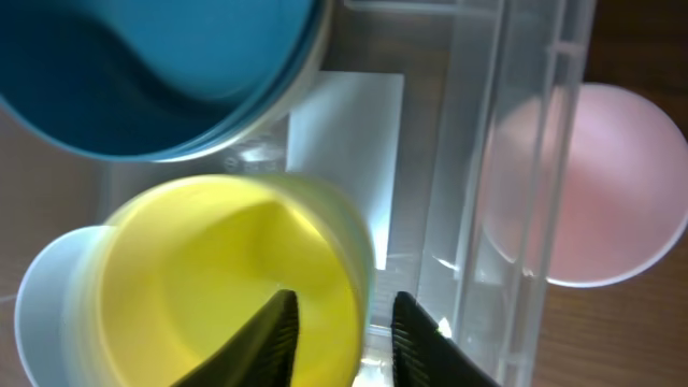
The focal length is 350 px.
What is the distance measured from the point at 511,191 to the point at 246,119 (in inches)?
6.26

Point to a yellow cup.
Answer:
(225, 281)

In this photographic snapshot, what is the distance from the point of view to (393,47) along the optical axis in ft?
0.699

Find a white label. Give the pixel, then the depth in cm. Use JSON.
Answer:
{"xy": [344, 140], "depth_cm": 21.9}

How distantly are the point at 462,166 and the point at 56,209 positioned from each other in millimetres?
301

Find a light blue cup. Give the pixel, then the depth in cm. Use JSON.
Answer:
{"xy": [44, 296], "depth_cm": 20.1}

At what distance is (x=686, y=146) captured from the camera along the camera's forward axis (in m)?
0.193

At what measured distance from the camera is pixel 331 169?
8.75 inches

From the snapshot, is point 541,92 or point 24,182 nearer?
point 541,92

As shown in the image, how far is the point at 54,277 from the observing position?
20.2 cm

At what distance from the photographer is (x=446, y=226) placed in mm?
217

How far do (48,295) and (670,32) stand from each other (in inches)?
15.01

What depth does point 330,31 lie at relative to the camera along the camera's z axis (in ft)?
0.718

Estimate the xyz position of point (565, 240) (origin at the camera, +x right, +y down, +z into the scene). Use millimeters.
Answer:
(135, 29, 208)

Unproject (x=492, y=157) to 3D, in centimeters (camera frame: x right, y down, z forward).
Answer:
(9.2, -2.1, 21.1)

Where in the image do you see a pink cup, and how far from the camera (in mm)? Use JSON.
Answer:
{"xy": [586, 188], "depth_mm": 204}

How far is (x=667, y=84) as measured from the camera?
0.631 ft

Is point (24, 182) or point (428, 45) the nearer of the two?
point (428, 45)

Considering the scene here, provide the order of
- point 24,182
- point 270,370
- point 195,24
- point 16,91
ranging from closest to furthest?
point 270,370 → point 16,91 → point 195,24 → point 24,182

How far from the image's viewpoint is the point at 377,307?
229mm

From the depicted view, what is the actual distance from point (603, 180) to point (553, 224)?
0.037 metres
